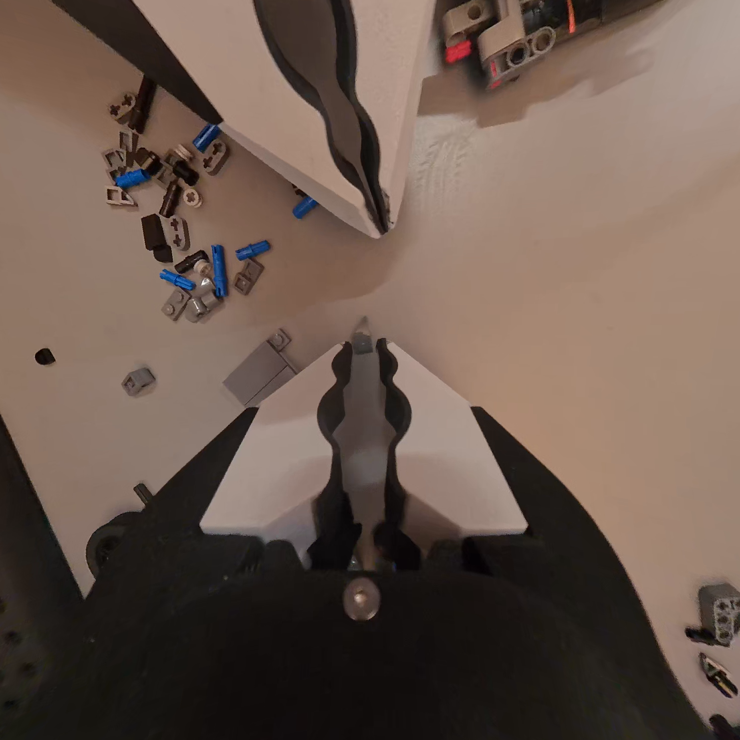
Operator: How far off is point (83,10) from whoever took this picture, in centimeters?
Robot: 6.3 centimeters
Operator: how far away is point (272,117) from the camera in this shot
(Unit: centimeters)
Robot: 8.3 centimeters
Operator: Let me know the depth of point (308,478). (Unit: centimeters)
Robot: 7.2 centimeters
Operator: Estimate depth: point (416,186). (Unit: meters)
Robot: 0.146 meters
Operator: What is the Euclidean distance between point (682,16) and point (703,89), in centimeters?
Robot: 2.8 centimeters
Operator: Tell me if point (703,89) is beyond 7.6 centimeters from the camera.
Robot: Yes
